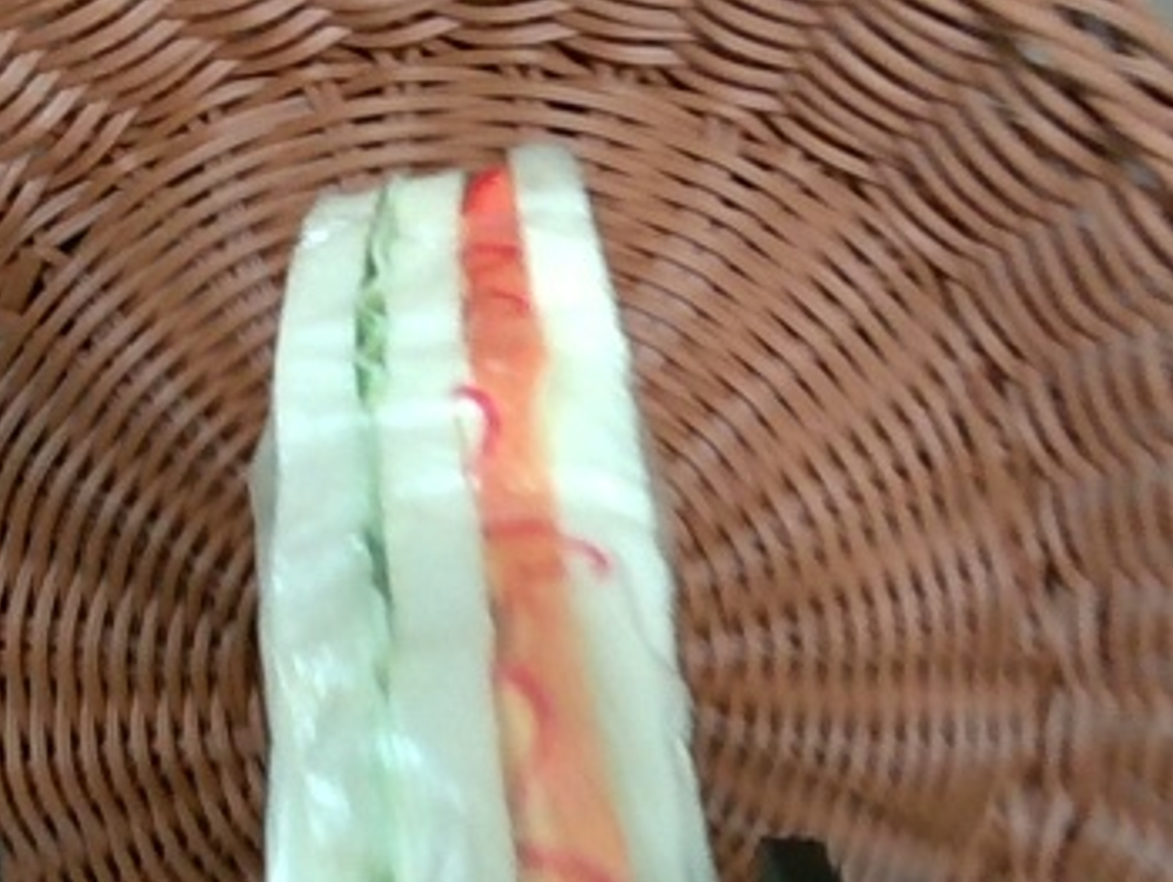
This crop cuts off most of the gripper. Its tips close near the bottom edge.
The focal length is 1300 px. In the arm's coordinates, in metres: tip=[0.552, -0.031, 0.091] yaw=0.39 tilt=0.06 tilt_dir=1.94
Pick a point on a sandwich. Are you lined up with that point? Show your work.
Sandwich: pixel (477, 712)
Spot straight below the gripper: (388, 859)
Error right in the picture ≈ 0.012 m
Error up in the picture ≈ 0.026 m
Picture right, in the arm's axes = (cos(yaw), sin(yaw)) = (cos(0.39), sin(0.39)) = (0.925, 0.380)
Picture up, in the arm's axes = (-sin(yaw), cos(yaw)) = (-0.380, 0.925)
Move = error right × picture right + error up × picture up = 0.012 × (0.925, 0.380) + 0.026 × (-0.380, 0.925) = (0.001, 0.029) m
New position = tip + move = (0.552, -0.031) + (0.001, 0.029) = (0.553, -0.002) m
Length of the move = √(0.001² + 0.029²) = 0.029 m
Lined up (within 0.02 m)? 0.029 ≥ 0.02, so no
